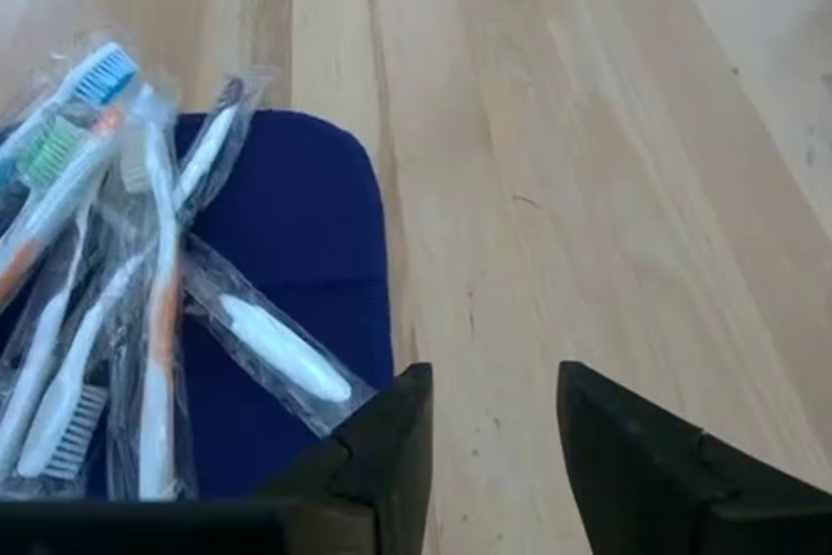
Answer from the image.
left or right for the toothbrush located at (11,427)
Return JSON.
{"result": "left"}

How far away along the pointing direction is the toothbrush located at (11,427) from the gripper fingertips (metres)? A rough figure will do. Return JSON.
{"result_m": 0.05}

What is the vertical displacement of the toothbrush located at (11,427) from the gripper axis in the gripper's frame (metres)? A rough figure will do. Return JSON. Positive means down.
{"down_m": 0.05}

